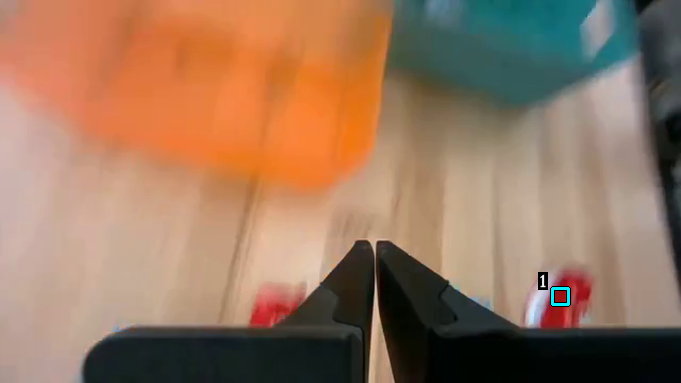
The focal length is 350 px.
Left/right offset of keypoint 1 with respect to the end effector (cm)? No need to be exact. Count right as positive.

15

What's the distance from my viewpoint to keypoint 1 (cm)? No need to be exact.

25

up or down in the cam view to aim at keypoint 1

down

